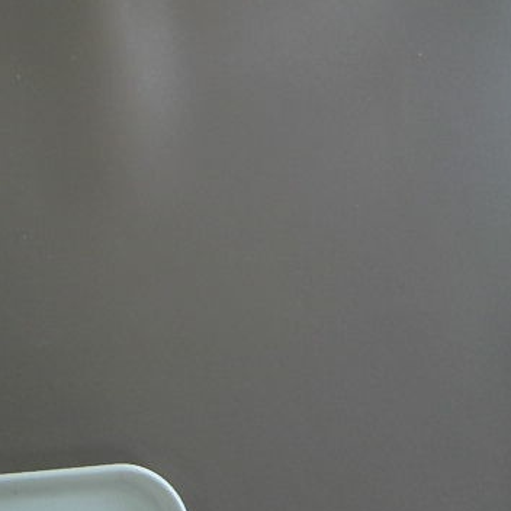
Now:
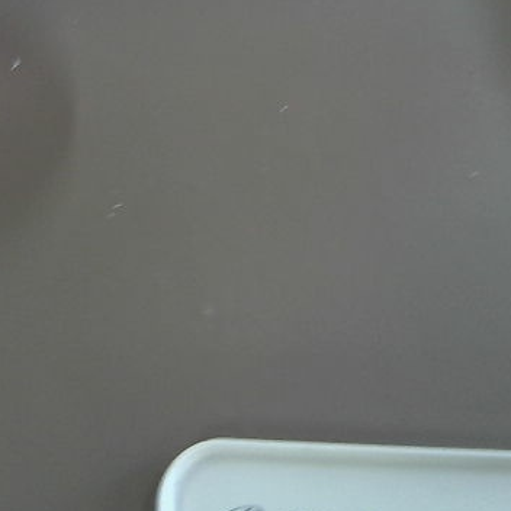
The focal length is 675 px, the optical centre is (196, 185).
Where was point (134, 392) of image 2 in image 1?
out of view
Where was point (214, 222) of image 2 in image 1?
out of view
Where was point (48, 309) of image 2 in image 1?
out of view
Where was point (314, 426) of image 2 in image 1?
out of view
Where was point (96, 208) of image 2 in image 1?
out of view
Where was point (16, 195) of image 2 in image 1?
out of view
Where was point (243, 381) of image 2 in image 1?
out of view
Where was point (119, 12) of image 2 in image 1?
out of view
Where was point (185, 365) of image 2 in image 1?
out of view
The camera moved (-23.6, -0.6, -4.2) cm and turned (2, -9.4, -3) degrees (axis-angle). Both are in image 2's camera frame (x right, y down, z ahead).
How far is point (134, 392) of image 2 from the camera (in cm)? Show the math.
Same point in image 1: out of view, so can't triangulate
Depth by eye: about 38.7 cm
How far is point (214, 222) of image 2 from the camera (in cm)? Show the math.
Same point in image 1: out of view, so can't triangulate
Depth by eye: about 41.6 cm
